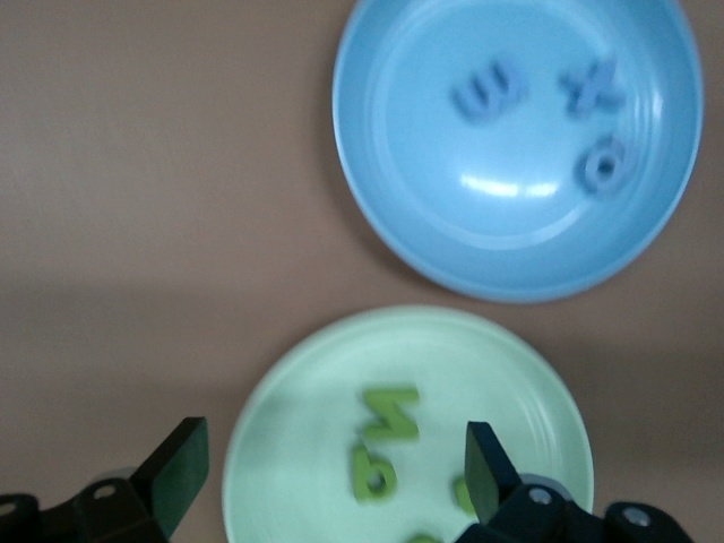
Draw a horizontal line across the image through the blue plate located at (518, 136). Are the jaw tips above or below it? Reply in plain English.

In the image, the jaw tips are below the blue plate located at (518, 136).

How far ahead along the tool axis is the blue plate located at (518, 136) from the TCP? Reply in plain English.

Still 9.4cm.

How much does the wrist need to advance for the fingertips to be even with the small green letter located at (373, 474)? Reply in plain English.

7.8cm along the approach axis.

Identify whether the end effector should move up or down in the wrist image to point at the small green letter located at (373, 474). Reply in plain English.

Down.

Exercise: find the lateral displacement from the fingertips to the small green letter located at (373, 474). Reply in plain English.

Something like 1.5cm right.

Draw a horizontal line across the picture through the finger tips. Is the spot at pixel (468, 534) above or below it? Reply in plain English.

The spot at pixel (468, 534) appears below the finger tips in the picture.

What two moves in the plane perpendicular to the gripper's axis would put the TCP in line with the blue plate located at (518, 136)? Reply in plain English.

It's 9.7cm right and 13.4cm up.

